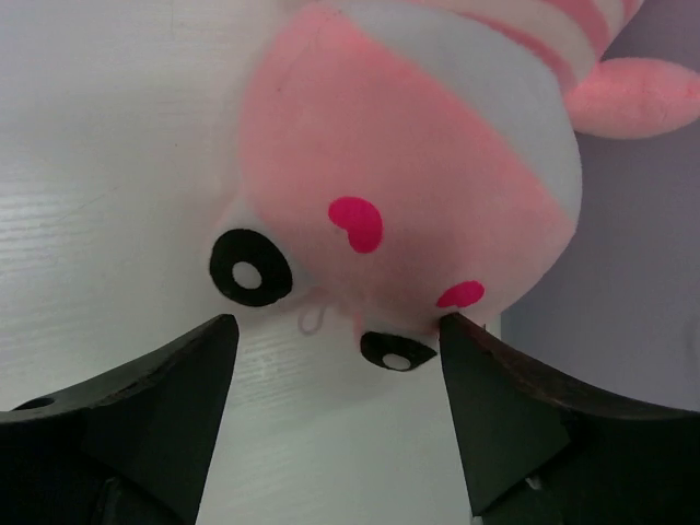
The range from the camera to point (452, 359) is 131 mm.
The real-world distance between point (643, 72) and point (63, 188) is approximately 195 mm.
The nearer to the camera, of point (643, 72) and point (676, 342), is point (643, 72).
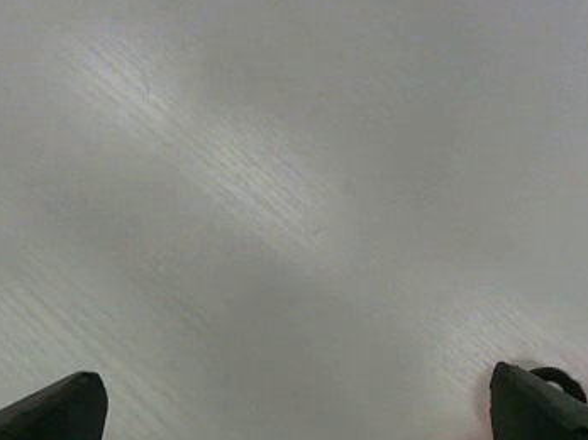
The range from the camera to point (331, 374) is 313 mm.
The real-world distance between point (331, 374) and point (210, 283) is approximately 73 mm.
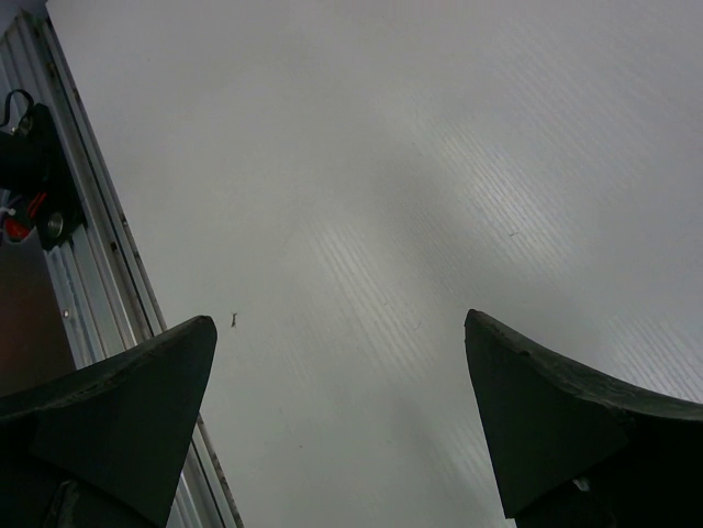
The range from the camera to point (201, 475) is 355 mm.
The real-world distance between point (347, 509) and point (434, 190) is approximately 224 mm.
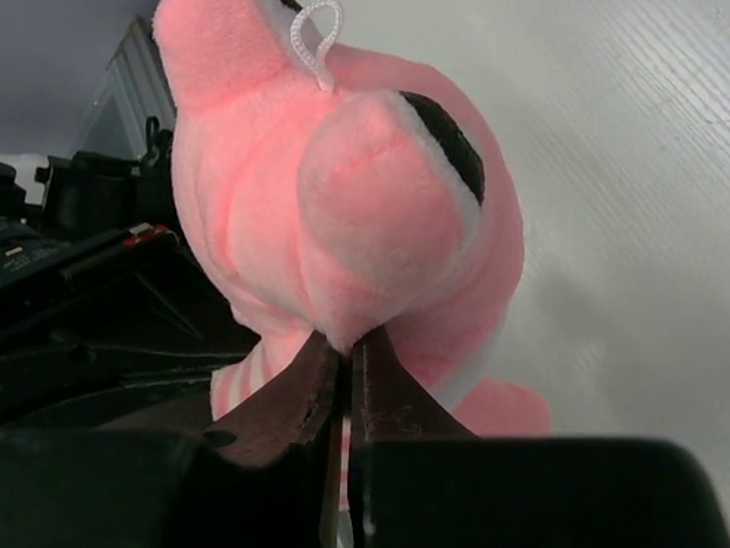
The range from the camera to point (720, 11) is 299 mm.
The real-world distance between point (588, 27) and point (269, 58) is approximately 289 mm.
